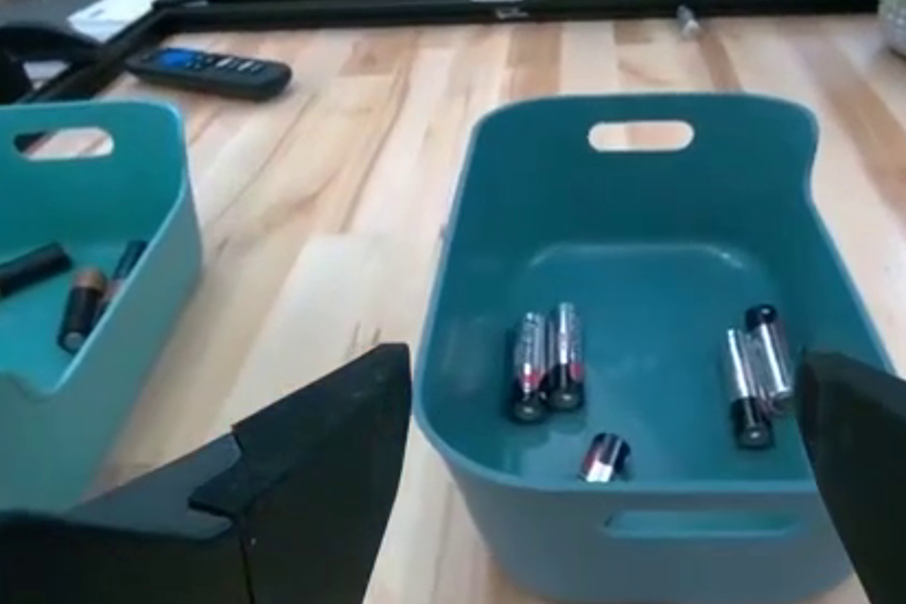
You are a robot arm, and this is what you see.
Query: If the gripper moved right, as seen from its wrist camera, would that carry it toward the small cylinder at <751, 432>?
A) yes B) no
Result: A)
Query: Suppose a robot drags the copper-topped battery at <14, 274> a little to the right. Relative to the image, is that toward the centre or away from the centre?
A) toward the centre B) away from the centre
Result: A)
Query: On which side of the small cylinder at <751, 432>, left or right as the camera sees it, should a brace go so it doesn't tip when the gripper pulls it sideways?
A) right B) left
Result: B)
